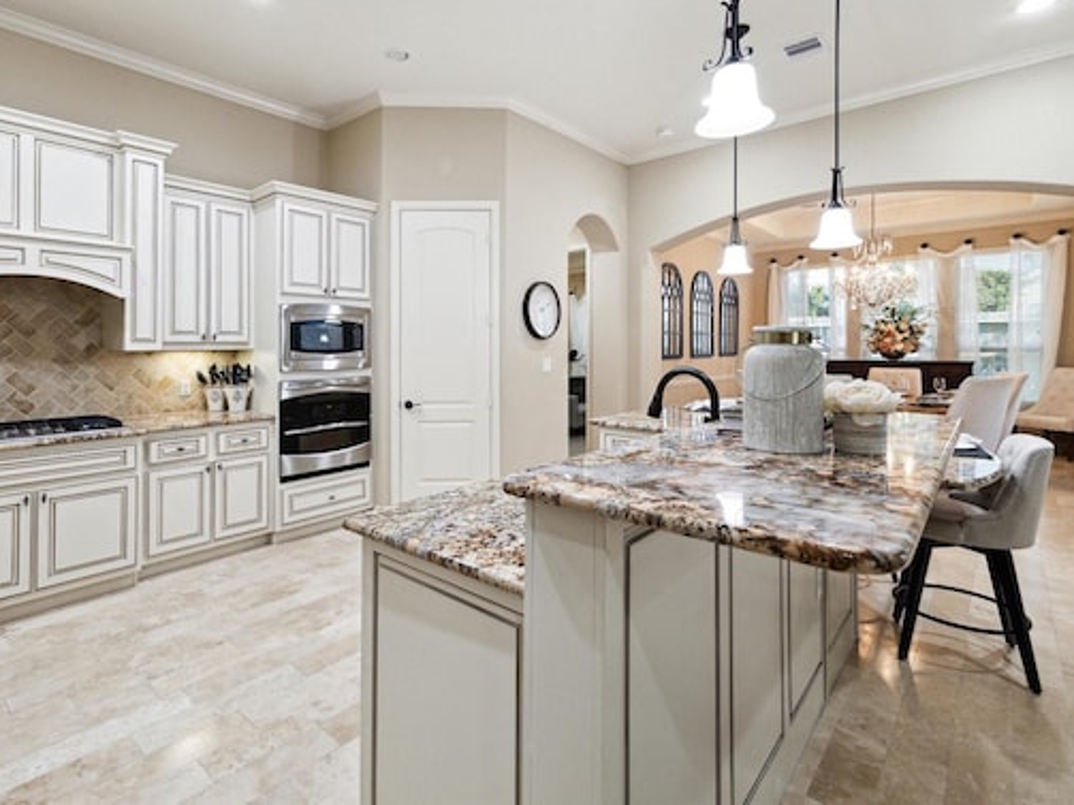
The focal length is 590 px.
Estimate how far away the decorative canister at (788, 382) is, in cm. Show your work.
Edges: (784, 326), (784, 454)
Actual size ≈ 30.9 cm
Apparent size = 454 − 326 = 128 px
Depth = focal length × actual size ÷ apparent size = 590 × 30.9 ÷ 128 = 142.4 cm
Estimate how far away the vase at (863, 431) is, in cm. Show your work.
Edges: (833, 434), (888, 434)
Actual size ≈ 13.3 cm
Apparent size = 888 − 833 = 55 px
Depth = focal length × actual size ÷ apparent size = 590 × 13.3 ÷ 55 = 142.7 cm
